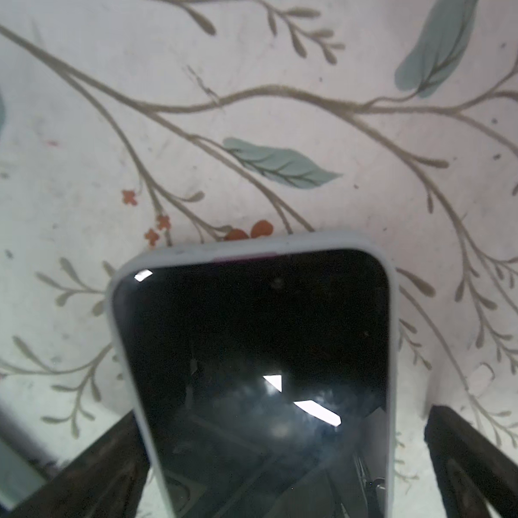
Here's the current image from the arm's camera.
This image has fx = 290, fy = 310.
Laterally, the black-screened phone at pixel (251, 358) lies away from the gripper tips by 1.0 cm left.
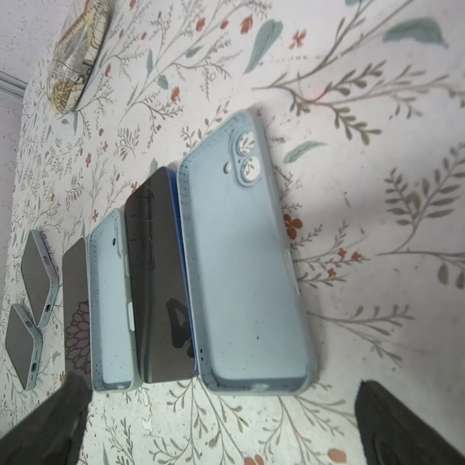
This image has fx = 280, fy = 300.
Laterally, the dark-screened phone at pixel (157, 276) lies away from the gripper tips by 4.9 cm left.
